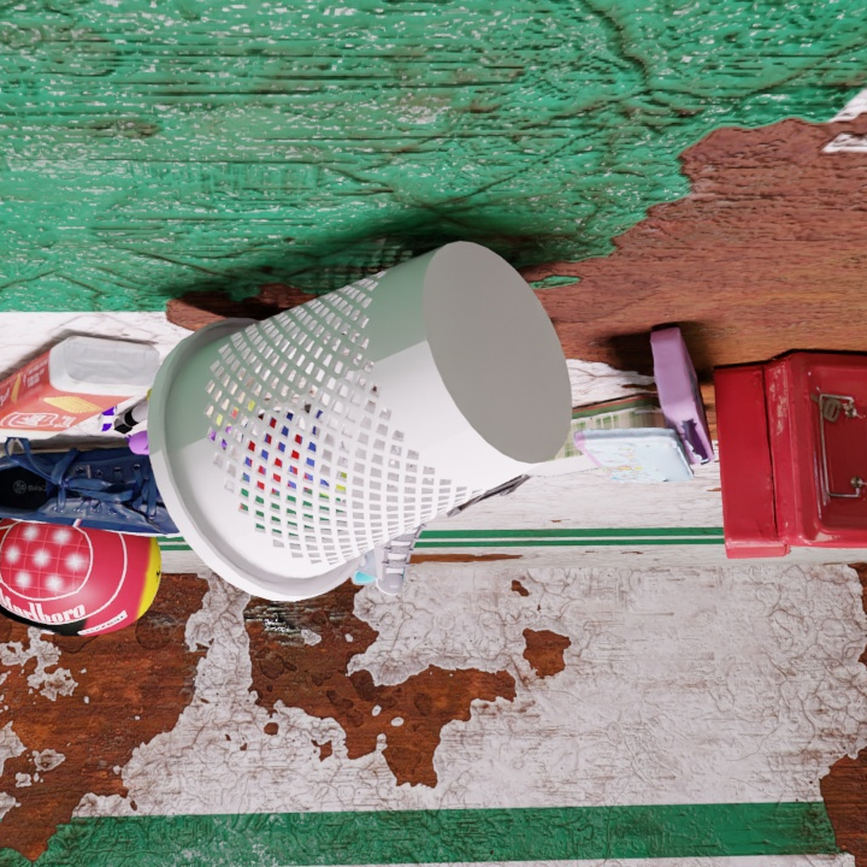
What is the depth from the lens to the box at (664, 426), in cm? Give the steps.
Opposite edges: (659, 328), (659, 482)
True span parallel to the image plane ≈ 12.4 cm
Span in the image = 482 − 328 = 154 px
Focal length ≈ 1100 px
Depth = focal length × true span / span in the image = 1100 × 12.4 / 154 = 88.6 cm
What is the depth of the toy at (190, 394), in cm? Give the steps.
Opposite edges: (203, 359), (203, 429)
True span parallel to the image plane ≈ 5.6 cm
Span in the image = 429 − 359 = 70 px
Depth = focal length × true span / span in the image = 1100 × 5.6 / 70 = 88.0 cm
